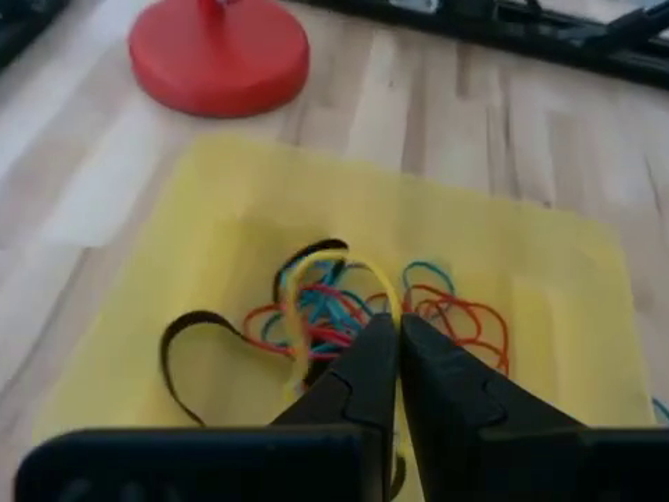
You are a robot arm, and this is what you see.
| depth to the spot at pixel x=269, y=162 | 27.4 centimeters |
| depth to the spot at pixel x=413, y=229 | 31.4 centimeters |
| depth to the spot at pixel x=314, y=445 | 3.4 centimeters |
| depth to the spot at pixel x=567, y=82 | 45.0 centimeters |
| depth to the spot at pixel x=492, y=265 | 30.7 centimeters |
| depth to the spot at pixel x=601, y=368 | 27.9 centimeters |
